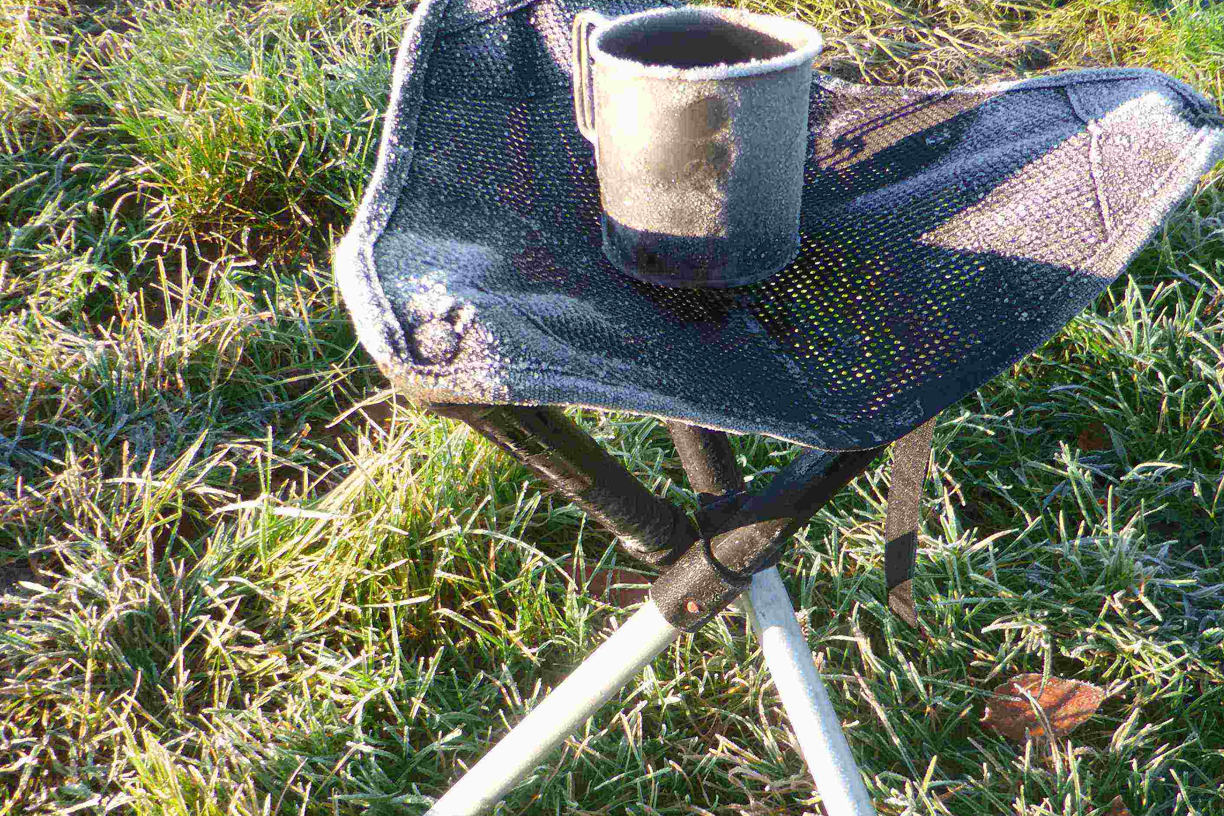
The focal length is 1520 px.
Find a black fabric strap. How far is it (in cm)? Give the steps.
Position in the image: (905, 519)
Edges: (897, 616), (916, 427)
Span in pixels = sqrt((916 - 897)^2 + (616 - 427)^2) = 190 px
Real span ≈ 8.1 cm
Distance = focal length * real span / span in pixels = 1520 * 8.1 / 190 = 64.8 cm
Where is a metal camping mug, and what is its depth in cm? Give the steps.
Position in the image: (697, 140)
Edges: (678, 8), (716, 287)
Span in pixels = sqrt((716 - 678)^2 + (287 - 8)^2) = 282 px
Real span ≈ 10.0 cm
Distance = focal length * real span / span in pixels = 1520 * 10.0 / 282 = 53.9 cm
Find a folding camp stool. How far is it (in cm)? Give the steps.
Position in the image: (760, 357)
Edges: (495, 440), (1212, 108)
Span in pixels = sqrt((1212 - 495)^2 + (440 - 108)^2) = 790 px
Real span ≈ 30.4 cm
Distance = focal length * real span / span in pixels = 1520 * 30.4 / 790 = 58.5 cm
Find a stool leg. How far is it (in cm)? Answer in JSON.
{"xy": [845, 793], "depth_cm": 68.2}
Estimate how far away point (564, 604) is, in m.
0.95
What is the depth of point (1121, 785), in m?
0.88
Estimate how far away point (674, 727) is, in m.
0.90
